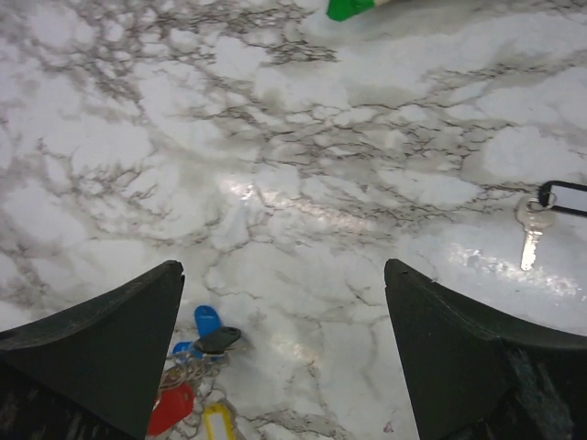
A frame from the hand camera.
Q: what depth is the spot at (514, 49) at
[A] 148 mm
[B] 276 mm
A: B
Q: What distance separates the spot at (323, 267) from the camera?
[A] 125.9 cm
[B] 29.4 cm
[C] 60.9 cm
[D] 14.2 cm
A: B
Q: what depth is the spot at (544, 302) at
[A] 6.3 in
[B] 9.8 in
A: B
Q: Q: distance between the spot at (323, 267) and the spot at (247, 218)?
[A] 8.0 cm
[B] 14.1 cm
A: A
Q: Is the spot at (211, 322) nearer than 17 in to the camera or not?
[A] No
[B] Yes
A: B
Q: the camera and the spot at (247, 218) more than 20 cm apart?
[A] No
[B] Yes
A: B
